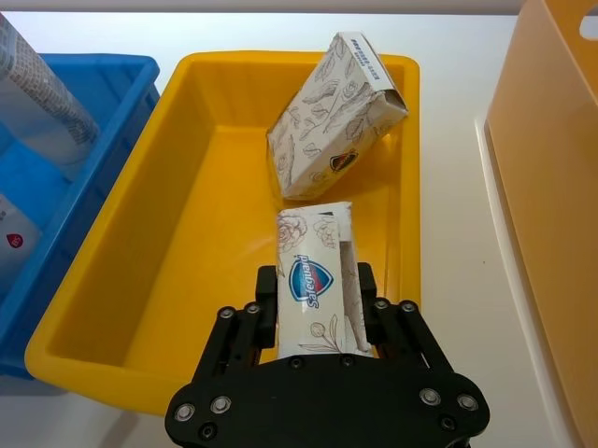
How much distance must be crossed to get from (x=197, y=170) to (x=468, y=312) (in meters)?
0.23

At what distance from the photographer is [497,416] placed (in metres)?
0.20

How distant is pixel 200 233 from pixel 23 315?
4.68 inches

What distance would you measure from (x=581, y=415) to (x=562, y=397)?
0.02 meters

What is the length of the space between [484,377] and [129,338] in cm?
22.0

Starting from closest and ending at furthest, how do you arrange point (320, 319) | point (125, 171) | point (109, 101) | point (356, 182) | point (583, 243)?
point (320, 319)
point (583, 243)
point (125, 171)
point (356, 182)
point (109, 101)

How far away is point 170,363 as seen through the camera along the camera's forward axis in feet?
0.75

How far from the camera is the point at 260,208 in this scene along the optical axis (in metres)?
0.29

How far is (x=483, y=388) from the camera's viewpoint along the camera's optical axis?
213 mm

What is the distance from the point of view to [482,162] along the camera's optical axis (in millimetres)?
298

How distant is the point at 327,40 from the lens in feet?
1.30

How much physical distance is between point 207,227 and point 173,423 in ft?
0.63

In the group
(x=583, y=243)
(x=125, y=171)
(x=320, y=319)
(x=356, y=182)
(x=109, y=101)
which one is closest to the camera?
(x=320, y=319)

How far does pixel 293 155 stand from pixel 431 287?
13.1 cm

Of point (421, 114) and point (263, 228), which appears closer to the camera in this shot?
point (263, 228)

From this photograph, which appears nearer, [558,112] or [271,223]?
[558,112]

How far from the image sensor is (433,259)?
25.7 cm

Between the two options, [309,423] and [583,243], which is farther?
[583,243]

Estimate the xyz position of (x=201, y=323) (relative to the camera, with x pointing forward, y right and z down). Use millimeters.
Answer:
(241, -65, 66)

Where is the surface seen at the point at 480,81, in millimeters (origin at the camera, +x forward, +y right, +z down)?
(348, 172, -136)

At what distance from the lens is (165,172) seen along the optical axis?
260 mm

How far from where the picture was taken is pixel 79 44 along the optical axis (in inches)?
16.99

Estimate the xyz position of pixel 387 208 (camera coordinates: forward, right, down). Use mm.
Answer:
(277, 65, -11)
